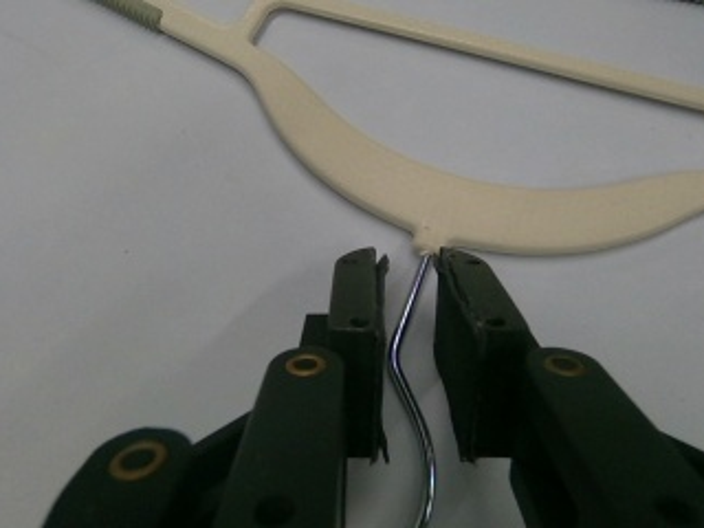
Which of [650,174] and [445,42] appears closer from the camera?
[650,174]

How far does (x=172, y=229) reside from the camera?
0.398ft

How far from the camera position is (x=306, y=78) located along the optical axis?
0.142m

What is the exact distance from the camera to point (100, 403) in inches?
4.08

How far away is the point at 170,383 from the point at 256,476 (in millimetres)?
63

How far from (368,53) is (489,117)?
43mm

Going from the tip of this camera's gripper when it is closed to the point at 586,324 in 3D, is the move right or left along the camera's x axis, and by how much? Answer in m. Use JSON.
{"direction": "right", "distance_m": 0.043}

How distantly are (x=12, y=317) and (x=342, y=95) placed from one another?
0.335ft

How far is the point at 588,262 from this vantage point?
11.6 centimetres

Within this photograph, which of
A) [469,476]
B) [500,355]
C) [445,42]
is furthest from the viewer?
[445,42]

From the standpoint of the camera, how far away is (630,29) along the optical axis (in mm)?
150

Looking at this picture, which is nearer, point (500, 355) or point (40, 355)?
point (500, 355)

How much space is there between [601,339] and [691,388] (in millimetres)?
21

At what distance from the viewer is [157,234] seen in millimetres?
121

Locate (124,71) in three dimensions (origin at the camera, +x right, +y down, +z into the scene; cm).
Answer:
(-6.9, -5.8, 14.5)

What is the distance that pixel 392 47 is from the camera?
5.81 inches

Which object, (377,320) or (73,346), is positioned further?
(73,346)

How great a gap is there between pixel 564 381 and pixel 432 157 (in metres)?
0.080

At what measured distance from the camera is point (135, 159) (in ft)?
0.429

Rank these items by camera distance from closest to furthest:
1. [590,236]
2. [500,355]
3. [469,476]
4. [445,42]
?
[500,355] → [469,476] → [590,236] → [445,42]

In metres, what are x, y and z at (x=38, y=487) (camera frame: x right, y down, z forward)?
(-0.063, 0.045, 0.097)

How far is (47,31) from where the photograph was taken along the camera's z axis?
0.152m

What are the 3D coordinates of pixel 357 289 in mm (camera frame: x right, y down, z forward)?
(1, 4, 80)

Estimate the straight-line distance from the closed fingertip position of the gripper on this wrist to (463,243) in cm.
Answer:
2.1

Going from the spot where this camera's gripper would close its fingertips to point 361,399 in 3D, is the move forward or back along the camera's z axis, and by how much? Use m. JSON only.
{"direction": "back", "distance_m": 0.041}

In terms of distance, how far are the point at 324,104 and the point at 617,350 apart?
3.86 inches

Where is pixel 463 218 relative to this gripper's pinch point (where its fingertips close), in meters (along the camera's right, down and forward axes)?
(0.016, -0.019, 0.006)
